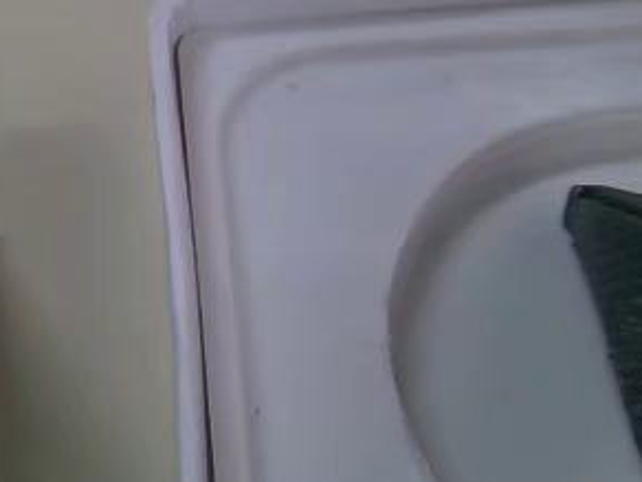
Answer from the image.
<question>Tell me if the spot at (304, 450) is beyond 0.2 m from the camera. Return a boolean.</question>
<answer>False</answer>
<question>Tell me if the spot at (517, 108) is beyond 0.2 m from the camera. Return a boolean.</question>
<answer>False</answer>
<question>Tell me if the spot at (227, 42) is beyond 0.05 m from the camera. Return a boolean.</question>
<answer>True</answer>
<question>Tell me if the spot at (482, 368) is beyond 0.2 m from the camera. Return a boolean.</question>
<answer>False</answer>
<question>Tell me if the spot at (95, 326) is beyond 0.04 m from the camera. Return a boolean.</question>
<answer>True</answer>
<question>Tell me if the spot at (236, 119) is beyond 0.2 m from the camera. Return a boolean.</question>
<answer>False</answer>
